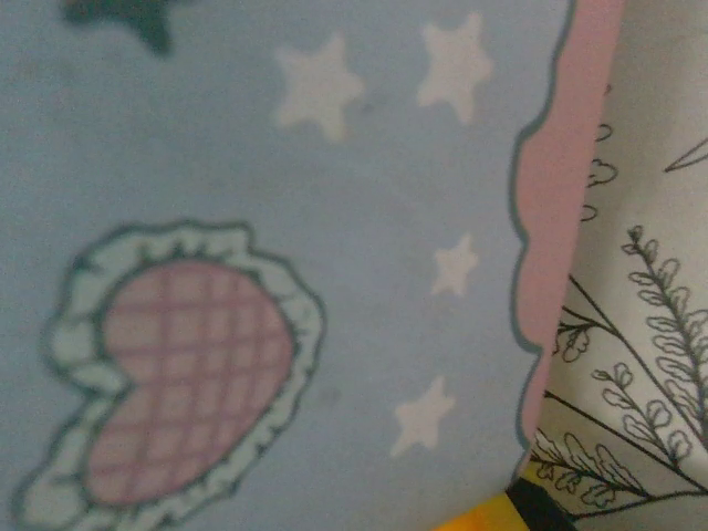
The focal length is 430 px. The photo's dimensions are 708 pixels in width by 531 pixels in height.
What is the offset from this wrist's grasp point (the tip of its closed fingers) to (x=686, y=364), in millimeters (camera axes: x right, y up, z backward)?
(39, 23, 41)

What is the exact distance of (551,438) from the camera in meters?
0.07

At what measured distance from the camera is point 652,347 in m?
0.06

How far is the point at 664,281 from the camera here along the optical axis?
0.05 m

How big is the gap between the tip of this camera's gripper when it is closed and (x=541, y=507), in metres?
0.04

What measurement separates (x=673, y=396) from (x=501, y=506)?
0.03 meters

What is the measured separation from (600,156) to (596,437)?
3.9cm

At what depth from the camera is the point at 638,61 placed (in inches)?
2.06

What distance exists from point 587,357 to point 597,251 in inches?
0.60

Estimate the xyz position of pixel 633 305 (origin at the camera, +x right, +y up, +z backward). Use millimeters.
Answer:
(36, -5, -56)

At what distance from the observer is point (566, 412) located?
0.211ft

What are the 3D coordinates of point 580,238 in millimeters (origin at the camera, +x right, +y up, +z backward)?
(31, 4, -60)

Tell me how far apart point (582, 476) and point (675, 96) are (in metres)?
0.05

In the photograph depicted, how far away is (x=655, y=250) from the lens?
0.05 metres

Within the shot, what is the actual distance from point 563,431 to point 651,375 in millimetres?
16

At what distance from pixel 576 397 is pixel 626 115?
0.129ft

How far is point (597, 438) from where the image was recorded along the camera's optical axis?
0.06 meters

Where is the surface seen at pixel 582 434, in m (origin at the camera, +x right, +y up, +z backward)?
(0.033, -0.025, -0.063)

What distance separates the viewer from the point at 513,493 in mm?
59

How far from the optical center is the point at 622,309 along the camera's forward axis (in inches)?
2.24
